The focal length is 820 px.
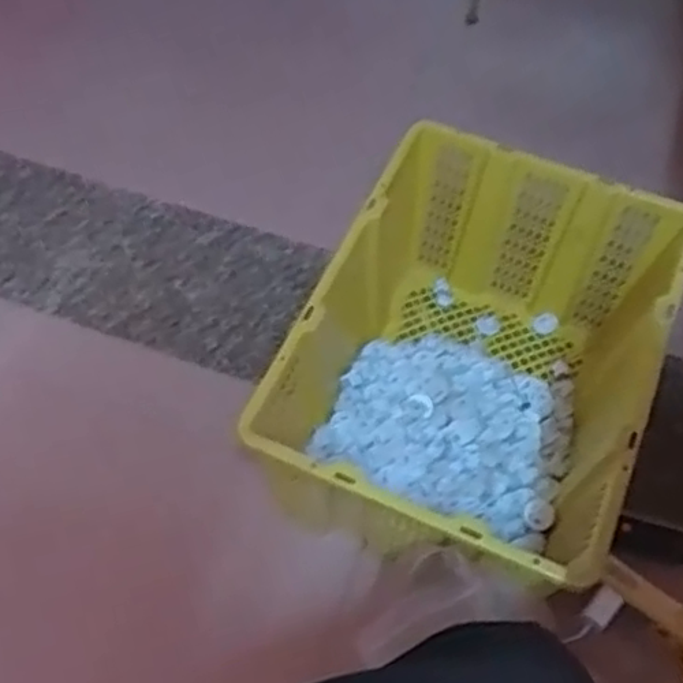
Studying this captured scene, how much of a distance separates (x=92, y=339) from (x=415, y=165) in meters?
0.483

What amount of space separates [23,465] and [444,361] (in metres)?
0.564

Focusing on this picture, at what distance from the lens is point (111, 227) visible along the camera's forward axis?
1197mm

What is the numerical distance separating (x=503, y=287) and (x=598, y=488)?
1.334ft

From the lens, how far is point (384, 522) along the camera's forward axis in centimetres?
96.5

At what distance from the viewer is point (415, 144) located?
1.019 metres

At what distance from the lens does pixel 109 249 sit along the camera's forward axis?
1188 millimetres

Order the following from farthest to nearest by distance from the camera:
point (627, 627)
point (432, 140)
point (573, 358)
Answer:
point (573, 358)
point (432, 140)
point (627, 627)

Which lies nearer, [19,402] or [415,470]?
[415,470]

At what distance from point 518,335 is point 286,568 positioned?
1.459 feet

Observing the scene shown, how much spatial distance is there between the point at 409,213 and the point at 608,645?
1.906 ft

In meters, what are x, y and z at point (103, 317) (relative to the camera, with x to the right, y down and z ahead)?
(-0.321, -0.032, 1.102)

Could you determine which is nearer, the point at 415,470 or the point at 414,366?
the point at 415,470

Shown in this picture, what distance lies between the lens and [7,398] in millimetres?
1097

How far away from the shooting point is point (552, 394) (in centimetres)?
107.5

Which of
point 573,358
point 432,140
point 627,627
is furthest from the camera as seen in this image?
point 573,358

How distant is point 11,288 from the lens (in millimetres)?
1133

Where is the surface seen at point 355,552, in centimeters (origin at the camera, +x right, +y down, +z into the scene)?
(1.6, 24.5, 95.8)

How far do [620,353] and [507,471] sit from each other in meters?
0.194

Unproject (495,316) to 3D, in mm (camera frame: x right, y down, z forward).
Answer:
(215, -36, 1159)

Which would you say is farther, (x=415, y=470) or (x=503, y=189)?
(x=503, y=189)

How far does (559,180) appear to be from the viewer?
988 millimetres

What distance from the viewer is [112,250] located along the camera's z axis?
1.184 metres
